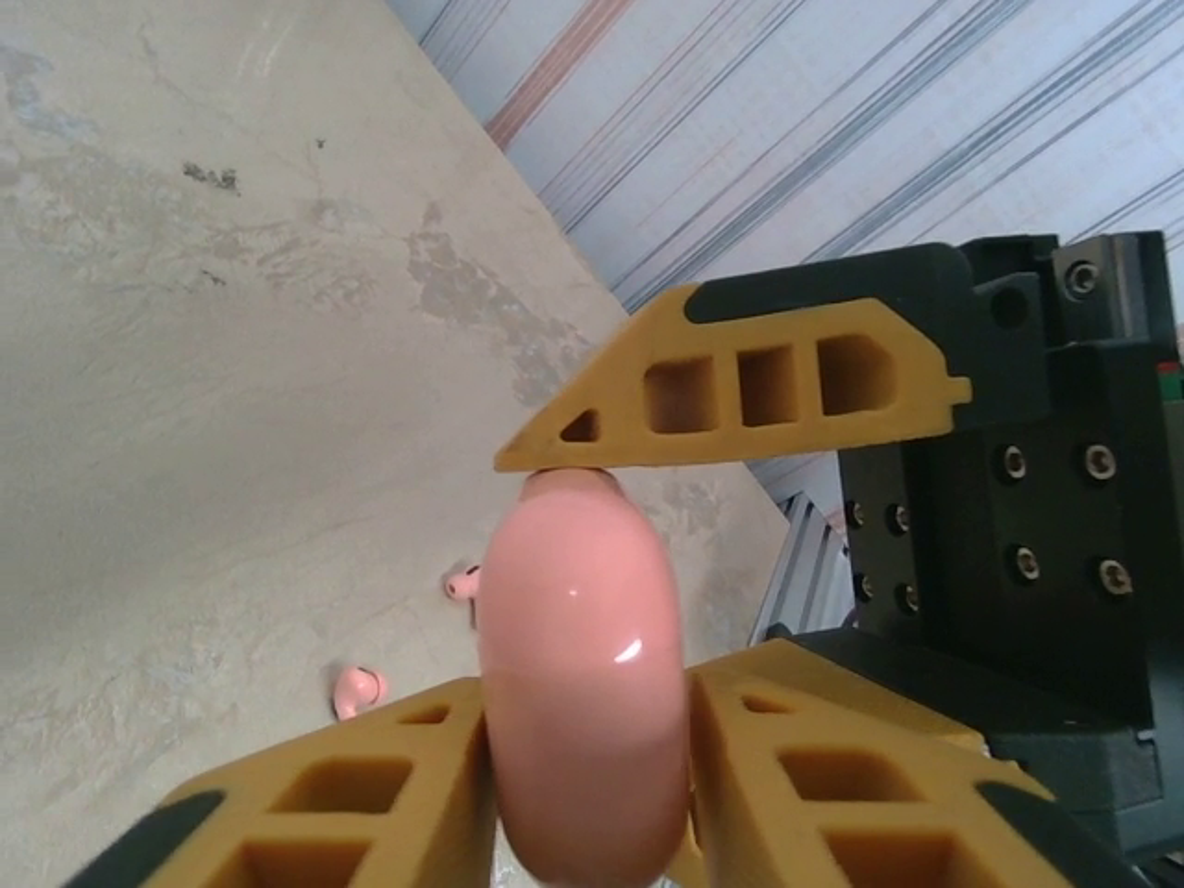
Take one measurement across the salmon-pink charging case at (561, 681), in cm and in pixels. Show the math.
True span ≈ 2.2 cm
Endpoints: (482, 689), (681, 671)
Span in pixels = √((681 − 482)² + (689 − 671)²) = 200 px
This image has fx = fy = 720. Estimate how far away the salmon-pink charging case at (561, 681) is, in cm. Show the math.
Depth = focal length × true span ÷ span in pixels = 720 × 2.2 ÷ 200 = 7.9 cm
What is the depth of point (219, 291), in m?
0.352
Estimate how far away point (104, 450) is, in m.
0.275
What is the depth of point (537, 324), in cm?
54.5
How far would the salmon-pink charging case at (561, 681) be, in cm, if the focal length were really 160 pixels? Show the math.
Depth = focal length × true span ÷ span in pixels = 160 × 2.2 ÷ 200 = 1.8 cm
